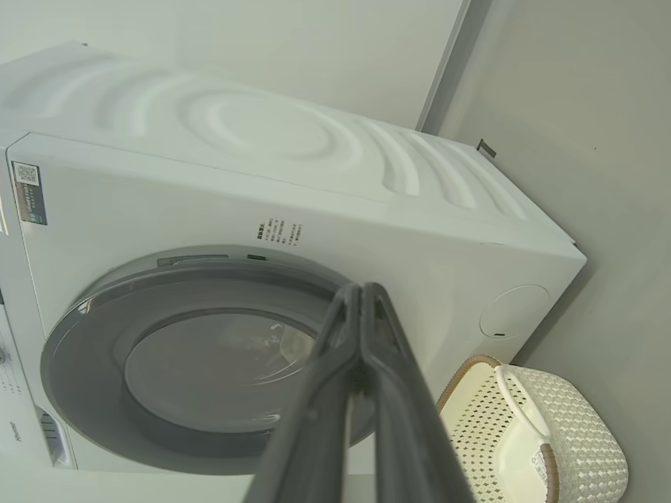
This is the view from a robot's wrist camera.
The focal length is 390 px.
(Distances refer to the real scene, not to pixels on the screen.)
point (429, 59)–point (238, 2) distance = 45.2cm
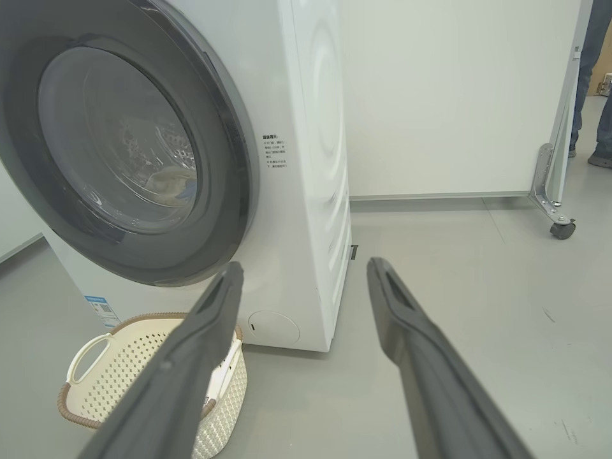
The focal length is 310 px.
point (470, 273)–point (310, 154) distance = 61.6cm
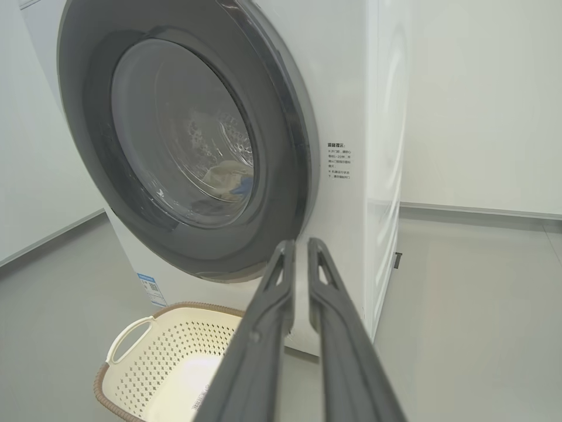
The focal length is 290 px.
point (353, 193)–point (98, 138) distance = 47.5cm
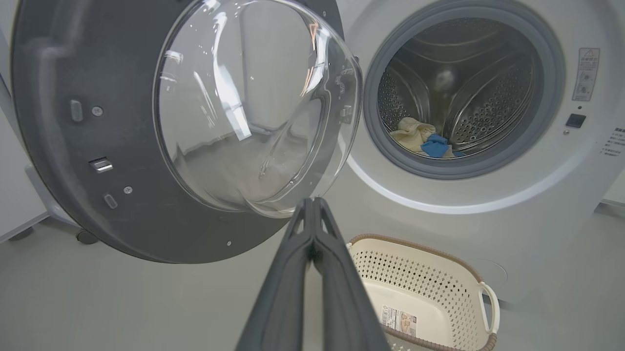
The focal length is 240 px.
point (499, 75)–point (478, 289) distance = 55.2cm
